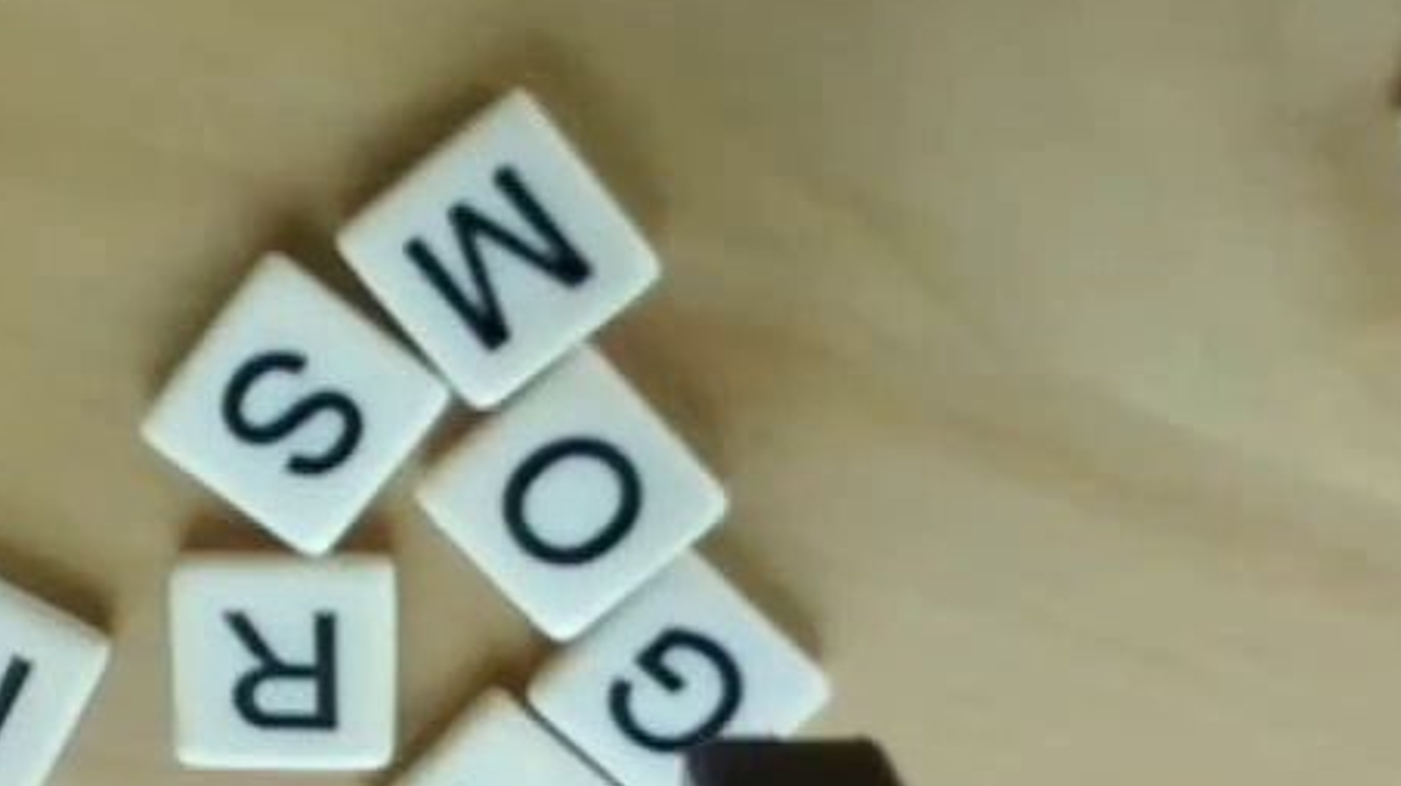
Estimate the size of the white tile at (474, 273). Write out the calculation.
Actual size ≈ 1.9 cm
Edges: (405, 330), (595, 176)
Size in pixels = √((595 - 405)² + (330 - 176)²) = 245 px
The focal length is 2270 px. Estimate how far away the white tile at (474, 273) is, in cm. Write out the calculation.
Depth = focal length · actual size / size in pixels = 2270 · 1.9 / 245 = 17.6 cm
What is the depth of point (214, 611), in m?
0.186
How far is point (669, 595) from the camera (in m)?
0.187
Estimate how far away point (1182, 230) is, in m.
0.176
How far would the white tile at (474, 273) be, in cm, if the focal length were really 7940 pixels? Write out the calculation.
Depth = focal length · actual size / size in pixels = 7940 · 1.9 / 245 = 61.6 cm
